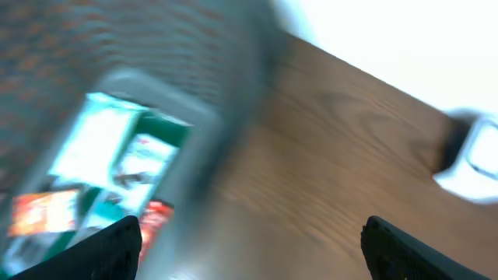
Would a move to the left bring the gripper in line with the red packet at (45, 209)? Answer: yes
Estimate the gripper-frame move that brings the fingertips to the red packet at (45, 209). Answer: 28.5 cm left / 16.7 cm down / 19.8 cm forward
